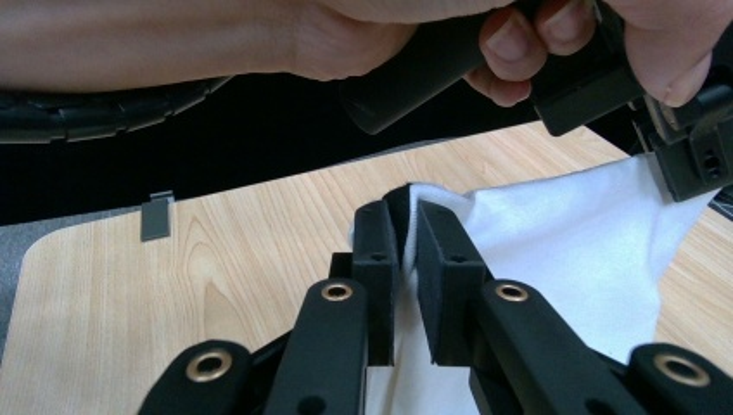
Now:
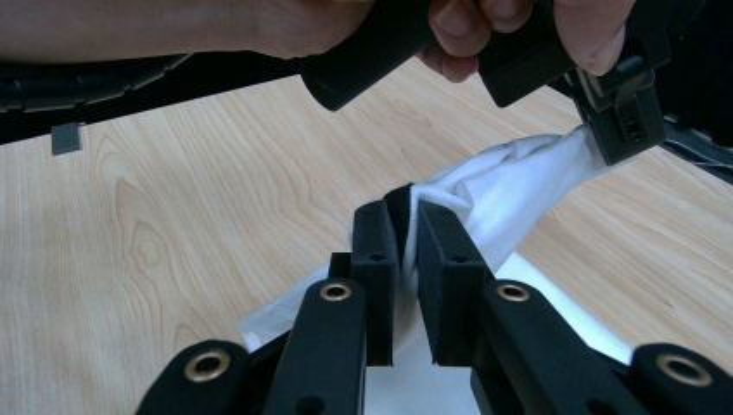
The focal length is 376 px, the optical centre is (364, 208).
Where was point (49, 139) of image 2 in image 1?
[138, 218]
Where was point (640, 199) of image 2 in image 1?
out of view
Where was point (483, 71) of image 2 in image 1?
moved
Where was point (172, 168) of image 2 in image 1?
[264, 272]
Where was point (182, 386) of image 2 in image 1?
on the gripper
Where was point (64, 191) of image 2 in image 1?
[150, 292]
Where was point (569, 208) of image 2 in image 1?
out of view
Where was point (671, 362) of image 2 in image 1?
on the gripper
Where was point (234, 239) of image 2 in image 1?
hidden
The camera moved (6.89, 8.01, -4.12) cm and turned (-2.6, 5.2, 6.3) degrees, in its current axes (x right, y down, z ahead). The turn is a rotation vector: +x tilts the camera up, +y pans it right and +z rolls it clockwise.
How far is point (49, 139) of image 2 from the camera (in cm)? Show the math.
Same point in image 1: (138, 218)
Lens distortion: small
Without the rotation = (138, 218) rotated by (2.6, -5.2, -6.3) degrees = (91, 229)
Parallax in y = 229 - 139 = 90 px
Pixels from centre = 229 - 208 = 21 px
Depth = (focal length * move down - pixels from centre * move ahead) / parallax = (376 * 8.01 - 21 * (-4.12)) / 90 = (3011.76 - (-86.52)) / 90 = 3098.28 / 90 = 34.4 cm
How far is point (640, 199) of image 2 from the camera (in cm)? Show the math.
Same point in image 1: out of view, so can't triangulate
Depth ≈ 33.3 cm
